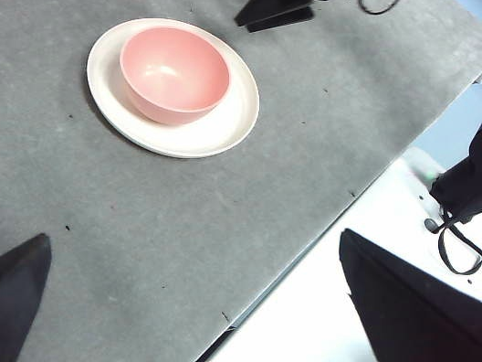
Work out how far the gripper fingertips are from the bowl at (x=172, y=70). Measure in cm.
around 39.7 cm
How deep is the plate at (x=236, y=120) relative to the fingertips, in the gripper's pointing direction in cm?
around 37.2 cm
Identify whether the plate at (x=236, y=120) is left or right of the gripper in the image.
right
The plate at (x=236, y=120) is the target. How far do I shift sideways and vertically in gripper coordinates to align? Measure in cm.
right by 4.7 cm, down by 7.8 cm
